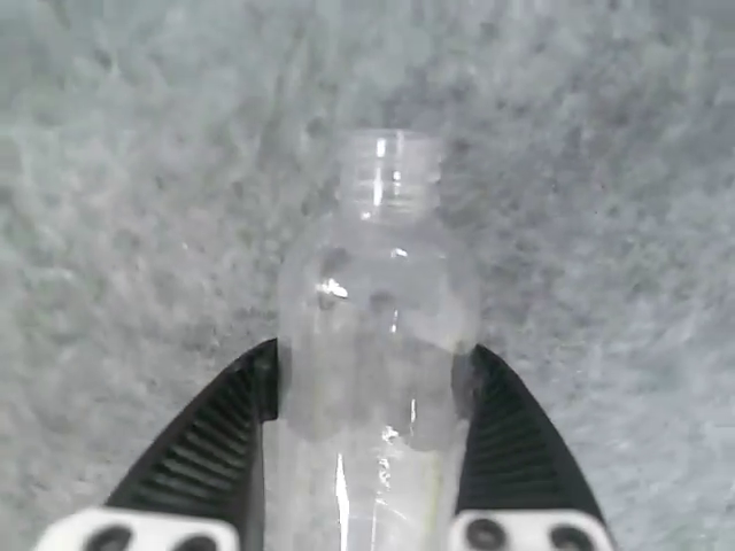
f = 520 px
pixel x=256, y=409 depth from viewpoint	11 cm
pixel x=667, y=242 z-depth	13 cm
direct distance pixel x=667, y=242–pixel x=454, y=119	6 cm
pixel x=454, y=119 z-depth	11 cm
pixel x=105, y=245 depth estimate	12 cm
